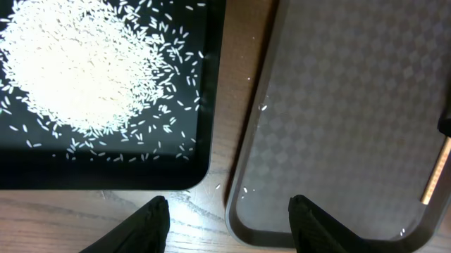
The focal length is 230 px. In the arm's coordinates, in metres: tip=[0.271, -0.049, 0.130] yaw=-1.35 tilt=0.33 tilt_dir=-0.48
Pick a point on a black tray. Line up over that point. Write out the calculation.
Black tray: pixel (33, 171)
Going straight down, the gripper lands at: (196, 133)
Gap right in the image ≈ -0.144 m
Gap up in the image ≈ -0.028 m
Image right, in the arm's axes = (cos(yaw), sin(yaw)) = (cos(-1.35), sin(-1.35)) = (0.219, -0.976)
Image up, in the arm's axes = (-sin(yaw), cos(yaw)) = (0.976, 0.219)
Move = gap right × image right + gap up × image up = -0.144 × (0.219, -0.976) + (-0.028) × (0.976, 0.219) = (-0.059, 0.134) m
New position = tip + move = (0.271, -0.049) + (-0.059, 0.134) = (0.212, 0.085) m
Distance to move = √((-0.059)² + 0.134²) = 0.146 m
Lined up before the move (within 0.02 m)? 0.146 ≥ 0.02, so no
